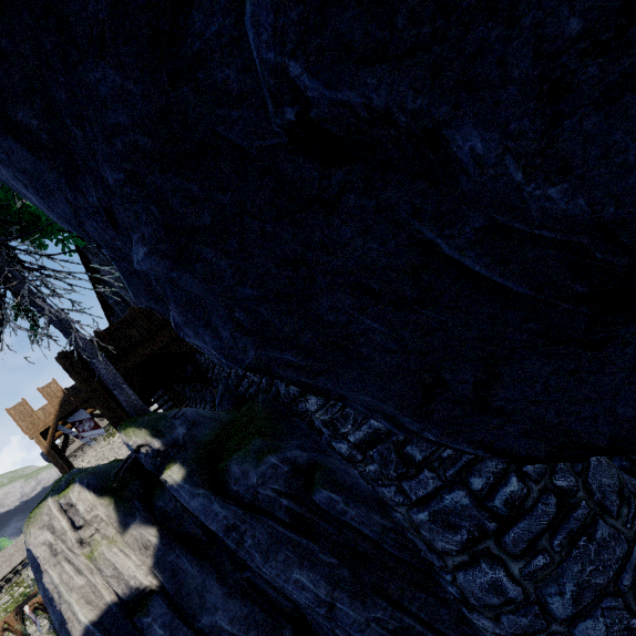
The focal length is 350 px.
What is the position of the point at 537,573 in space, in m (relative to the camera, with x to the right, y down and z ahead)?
(1.84, 2.15, 3.13)

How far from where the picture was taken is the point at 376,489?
4.23 m

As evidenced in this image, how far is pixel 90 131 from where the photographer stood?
173 centimetres

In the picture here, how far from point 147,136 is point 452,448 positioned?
114 inches

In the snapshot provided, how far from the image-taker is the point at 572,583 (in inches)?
120

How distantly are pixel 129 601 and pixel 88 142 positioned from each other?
5.53 meters

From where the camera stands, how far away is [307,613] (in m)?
4.59

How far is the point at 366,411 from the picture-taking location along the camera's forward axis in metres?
2.74

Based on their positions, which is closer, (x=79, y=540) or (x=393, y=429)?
(x=393, y=429)

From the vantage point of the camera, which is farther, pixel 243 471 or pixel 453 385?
pixel 243 471

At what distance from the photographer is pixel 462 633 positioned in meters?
4.02

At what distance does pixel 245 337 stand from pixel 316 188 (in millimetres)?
1142

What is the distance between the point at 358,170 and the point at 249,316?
1.06 m

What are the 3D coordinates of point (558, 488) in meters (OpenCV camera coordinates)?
(2.14, 1.51, 3.30)

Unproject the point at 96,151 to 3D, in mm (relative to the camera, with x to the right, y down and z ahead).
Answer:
(-1148, -865, 1766)

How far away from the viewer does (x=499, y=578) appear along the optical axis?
10.7 ft

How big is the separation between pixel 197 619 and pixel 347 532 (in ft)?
7.22

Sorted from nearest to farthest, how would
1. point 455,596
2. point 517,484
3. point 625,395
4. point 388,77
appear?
point 388,77 < point 625,395 < point 517,484 < point 455,596

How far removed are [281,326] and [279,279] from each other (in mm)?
344

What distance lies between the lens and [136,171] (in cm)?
173

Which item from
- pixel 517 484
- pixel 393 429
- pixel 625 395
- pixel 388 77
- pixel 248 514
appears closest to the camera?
pixel 388 77

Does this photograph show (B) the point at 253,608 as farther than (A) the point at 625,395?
Yes

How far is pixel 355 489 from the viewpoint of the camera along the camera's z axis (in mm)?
4559
